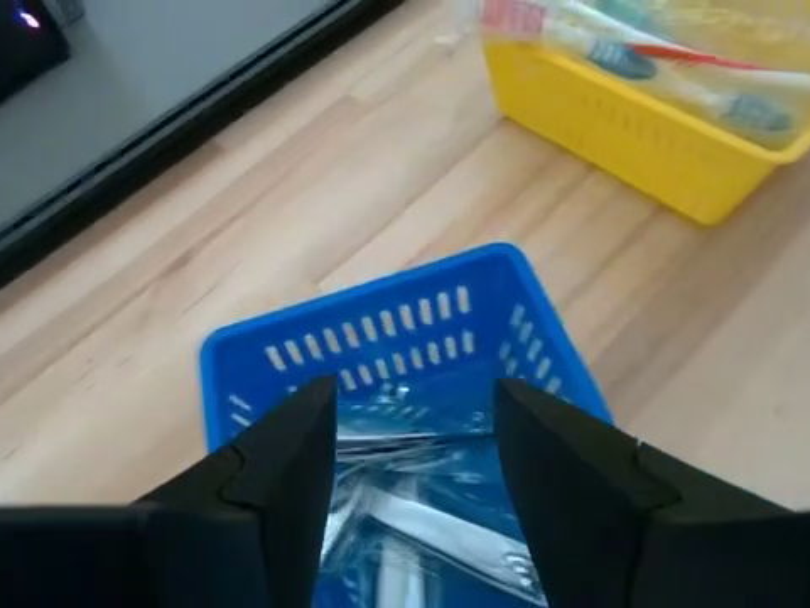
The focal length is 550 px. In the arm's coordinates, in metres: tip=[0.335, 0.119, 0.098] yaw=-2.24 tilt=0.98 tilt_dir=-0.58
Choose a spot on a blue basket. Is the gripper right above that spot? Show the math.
Blue basket: at (449, 326)
Going straight down, the gripper lands at: (435, 520)
Error right in the image: about 0.010 m
Error up in the image: about 0.064 m
Image right, in the arm's axes = (cos(yaw), sin(yaw)) = (cos(-2.24), sin(-2.24)) = (-0.620, -0.784)
Image up, in the arm's axes = (-sin(yaw), cos(yaw)) = (0.784, -0.620)
Move = error right * image right + error up * image up = 0.010 * (-0.620, -0.784) + 0.064 * (0.784, -0.620) = (0.044, -0.048) m
Target = tip + move = (0.335, 0.119) + (0.044, -0.048) = (0.379, 0.071) m
Length of the move = sqrt(0.044^2 + (-0.048)^2) = 0.065 m
Lined up (within 0.02 m)? 0.065 >= 0.02, so no
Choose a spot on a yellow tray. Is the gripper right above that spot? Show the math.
Yellow tray: at (677, 157)
Going straight down, the gripper lands at: (435, 520)
Error right in the image: about 0.108 m
Error up in the image: about 0.128 m
Image right, in the arm's axes = (cos(yaw), sin(yaw)) = (cos(-2.24), sin(-2.24)) = (-0.620, -0.784)
Image up, in the arm's axes = (-sin(yaw), cos(yaw)) = (0.784, -0.620)
Move = error right * image right + error up * image up = 0.108 * (-0.620, -0.784) + 0.128 * (0.784, -0.620) = (0.033, -0.164) m
Target = tip + move = (0.335, 0.119) + (0.033, -0.164) = (0.368, -0.045) m
Length of the move = sqrt(0.033^2 + (-0.164)^2) = 0.167 m
Lined up (within 0.02 m)? 0.167 >= 0.02, so no
